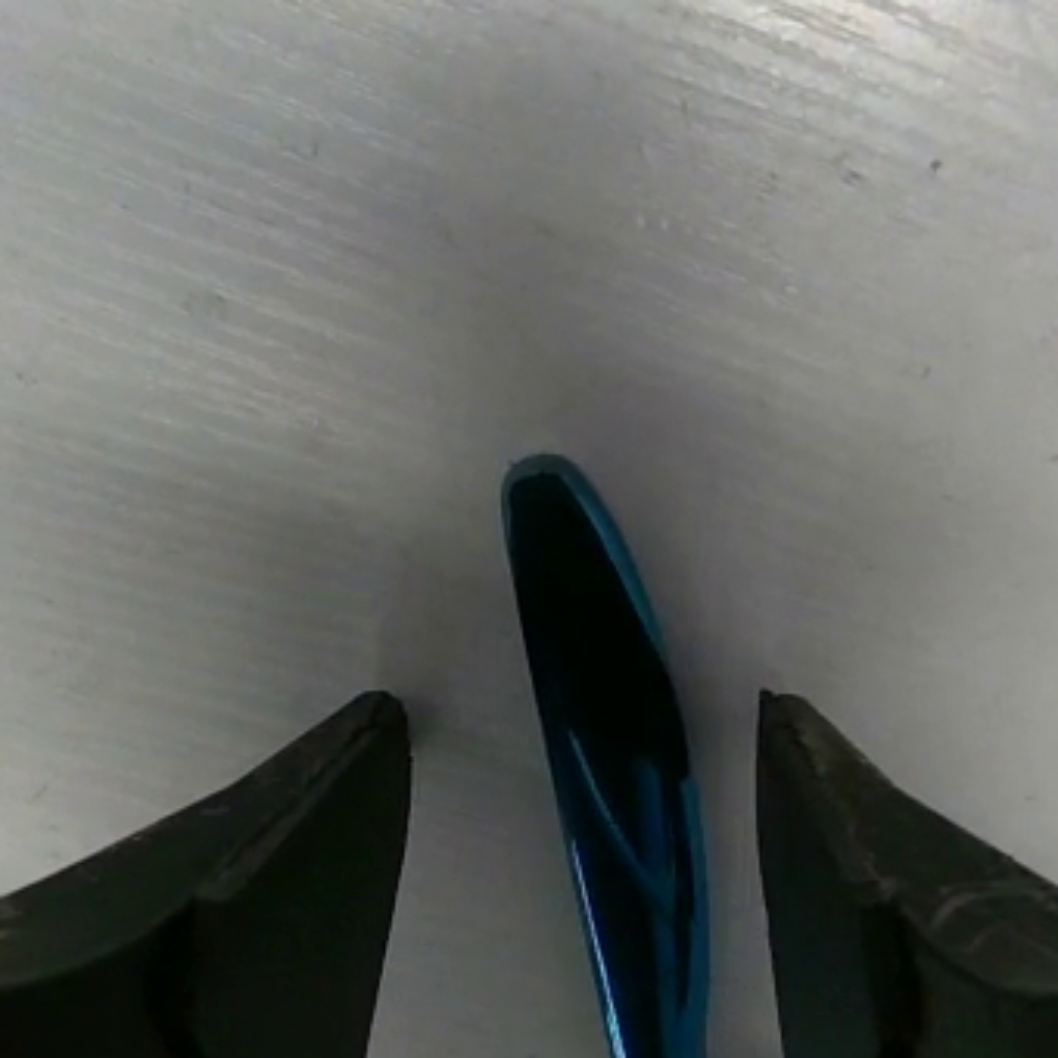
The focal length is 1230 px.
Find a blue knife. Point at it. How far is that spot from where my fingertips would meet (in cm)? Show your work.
Where the fingertips would meet: pixel (576, 716), depth ≈ 14.9 cm
Blue knife: pixel (614, 729), depth ≈ 14.8 cm
Forward = object depth - fingertip depth = 14.8 - 14.9 = -0.1 cm
Right of the fingertips ≈ 0.5 cm
Down from the fingertips ≈ 0.2 cm
Total distance = √(forward² + right² + down²) = √((-0.1)² + 0.5² + 0.2²) = 0.5 cm
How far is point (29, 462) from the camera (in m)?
0.13
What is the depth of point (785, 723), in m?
0.13
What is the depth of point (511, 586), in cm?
14.2
